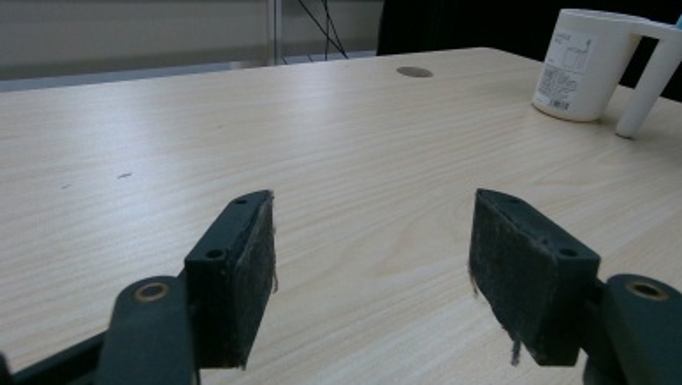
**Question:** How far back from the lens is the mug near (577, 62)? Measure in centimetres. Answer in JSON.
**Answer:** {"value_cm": 36.0}

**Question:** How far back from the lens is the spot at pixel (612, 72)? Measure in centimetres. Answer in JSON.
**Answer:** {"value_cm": 35.9}

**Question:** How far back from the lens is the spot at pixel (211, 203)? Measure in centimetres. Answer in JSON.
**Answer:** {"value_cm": 22.9}

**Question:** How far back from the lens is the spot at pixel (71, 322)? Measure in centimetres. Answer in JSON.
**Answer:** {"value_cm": 15.5}

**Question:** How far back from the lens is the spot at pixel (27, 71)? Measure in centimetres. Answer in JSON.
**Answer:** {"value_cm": 122.4}

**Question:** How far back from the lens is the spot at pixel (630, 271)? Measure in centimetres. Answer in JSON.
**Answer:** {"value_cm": 20.8}

